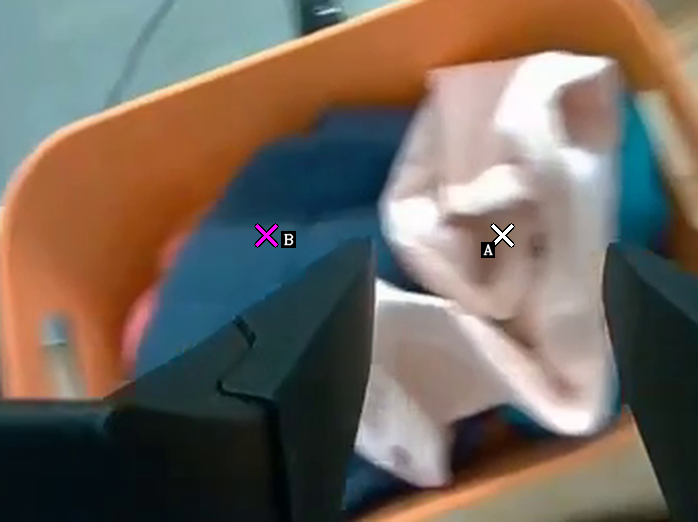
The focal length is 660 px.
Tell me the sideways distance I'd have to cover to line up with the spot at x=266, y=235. Around 64 millimeters left.
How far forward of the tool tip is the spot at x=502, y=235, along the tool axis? Something like 72 millimeters.
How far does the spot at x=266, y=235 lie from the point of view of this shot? Approximately 212 millimeters.
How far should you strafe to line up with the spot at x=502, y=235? 10 millimeters right to line up with the spot at x=502, y=235.
